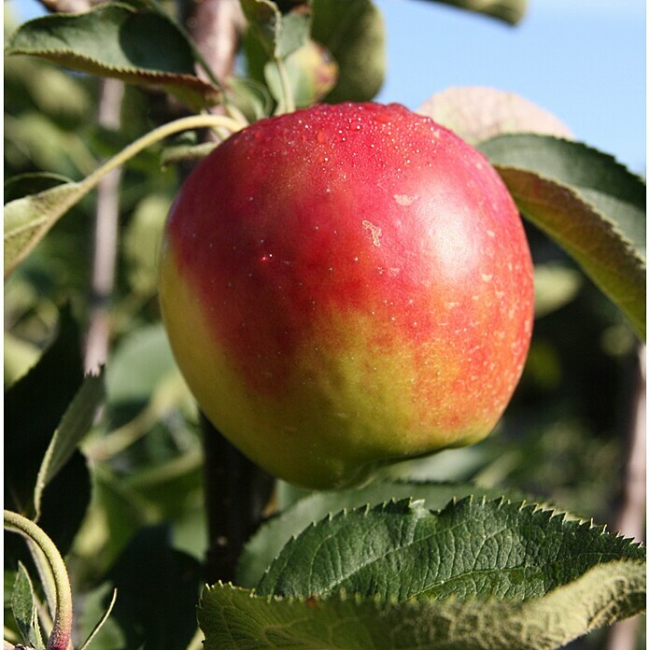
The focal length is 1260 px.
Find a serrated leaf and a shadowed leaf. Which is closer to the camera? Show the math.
Serrated leaf: pixel (442, 554), depth ≈ 25.1 cm
Shadowed leaf: pixel (118, 49), depth ≈ 29.4 cm
Comparison: 25.1 < 29.4
Answer: serrated leaf
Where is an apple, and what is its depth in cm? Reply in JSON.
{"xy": [347, 291], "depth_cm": 26.3}
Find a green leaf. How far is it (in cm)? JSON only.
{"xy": [422, 620], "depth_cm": 21.0}
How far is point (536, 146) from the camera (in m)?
0.31
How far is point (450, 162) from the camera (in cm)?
27.7
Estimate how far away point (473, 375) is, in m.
0.28
